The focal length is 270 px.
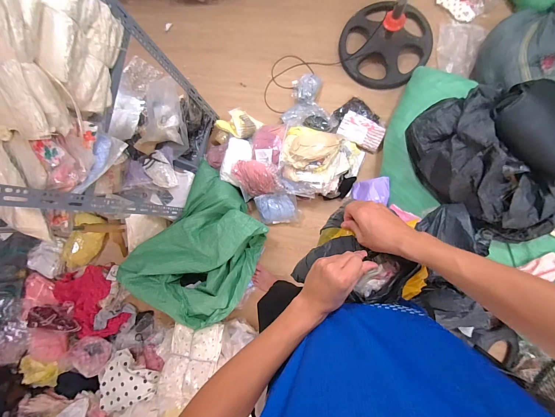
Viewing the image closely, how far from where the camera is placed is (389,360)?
0.30 metres

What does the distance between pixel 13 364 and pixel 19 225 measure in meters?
1.29

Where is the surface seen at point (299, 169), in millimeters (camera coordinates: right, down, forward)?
(99, -180, 1226)

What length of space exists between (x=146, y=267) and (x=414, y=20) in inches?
71.37

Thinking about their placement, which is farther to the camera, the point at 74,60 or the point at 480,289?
the point at 74,60

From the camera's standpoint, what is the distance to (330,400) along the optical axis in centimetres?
27.9

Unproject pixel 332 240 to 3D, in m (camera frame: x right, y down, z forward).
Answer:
(0.108, 0.062, 0.520)

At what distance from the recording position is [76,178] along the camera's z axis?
0.68 meters

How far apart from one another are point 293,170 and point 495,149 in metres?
0.73

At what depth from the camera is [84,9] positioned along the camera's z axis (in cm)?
64.8

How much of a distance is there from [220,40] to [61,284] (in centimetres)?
164.3

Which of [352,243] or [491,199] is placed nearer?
[352,243]

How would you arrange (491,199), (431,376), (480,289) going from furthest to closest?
(491,199) → (480,289) → (431,376)

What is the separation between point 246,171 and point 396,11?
970mm

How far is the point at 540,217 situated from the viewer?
0.93 meters

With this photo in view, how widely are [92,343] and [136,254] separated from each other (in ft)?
1.79

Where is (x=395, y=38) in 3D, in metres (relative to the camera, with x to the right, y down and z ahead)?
(0.585, -0.847, 1.324)

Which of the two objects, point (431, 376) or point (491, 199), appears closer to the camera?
point (431, 376)

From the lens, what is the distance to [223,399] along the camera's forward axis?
0.36 meters

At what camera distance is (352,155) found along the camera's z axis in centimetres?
130.5

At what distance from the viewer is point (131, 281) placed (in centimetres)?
128.0

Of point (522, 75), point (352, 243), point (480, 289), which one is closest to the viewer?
point (480, 289)

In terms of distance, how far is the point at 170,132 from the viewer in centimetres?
128.8
